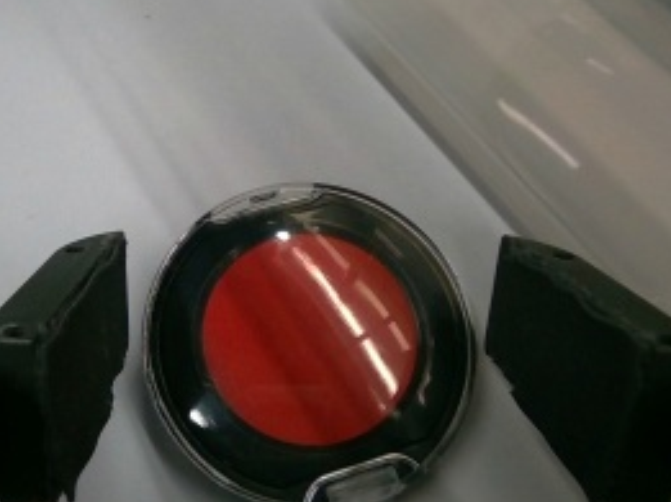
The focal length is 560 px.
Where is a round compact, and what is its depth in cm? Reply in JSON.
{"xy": [307, 346], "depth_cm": 10.5}
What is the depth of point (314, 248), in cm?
11.3
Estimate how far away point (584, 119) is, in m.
0.138
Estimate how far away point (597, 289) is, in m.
0.074
